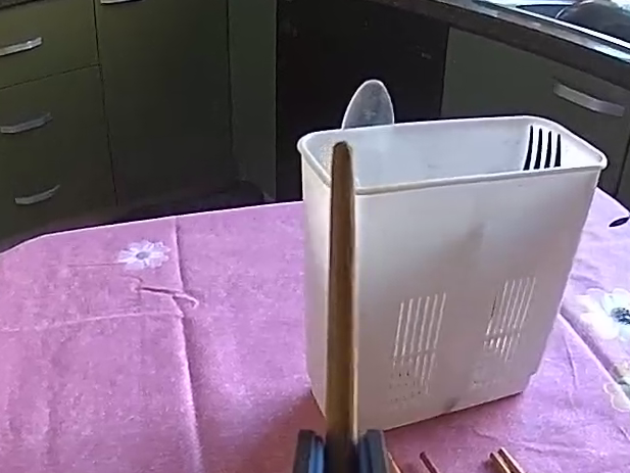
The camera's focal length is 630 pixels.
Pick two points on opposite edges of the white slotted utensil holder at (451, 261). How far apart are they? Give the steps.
True span ≈ 17.0 cm
Edge pixels: (395, 428), (458, 119)
Apparent span = sqrt((458 - 395)^2 + (428 - 119)^2) = 315 px
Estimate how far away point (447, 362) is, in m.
0.325
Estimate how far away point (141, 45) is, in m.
1.590
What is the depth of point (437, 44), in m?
1.084
